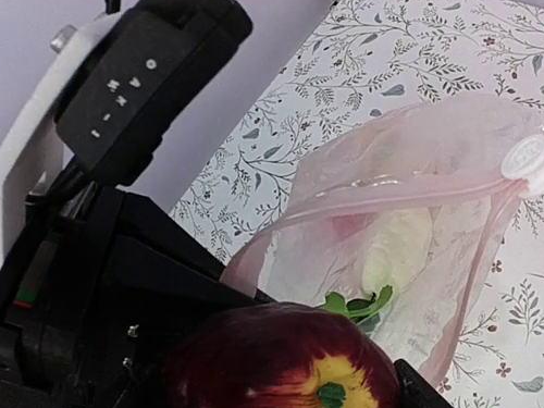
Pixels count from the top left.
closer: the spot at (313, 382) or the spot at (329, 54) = The spot at (313, 382)
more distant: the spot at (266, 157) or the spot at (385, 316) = The spot at (266, 157)
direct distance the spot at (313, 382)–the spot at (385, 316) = 25 cm
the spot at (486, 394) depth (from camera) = 25 cm
